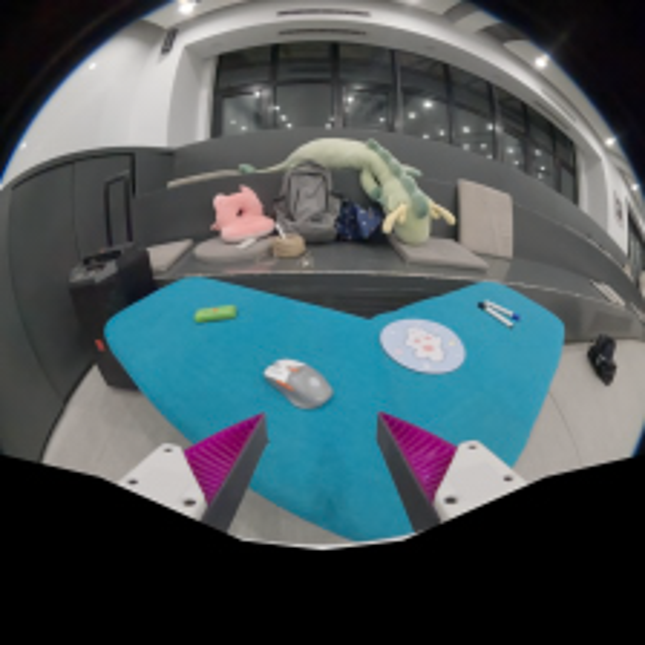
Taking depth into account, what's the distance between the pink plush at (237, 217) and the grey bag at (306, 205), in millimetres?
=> 382
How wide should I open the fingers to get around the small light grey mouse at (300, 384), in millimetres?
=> 57
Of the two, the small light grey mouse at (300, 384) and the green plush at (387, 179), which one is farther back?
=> green plush
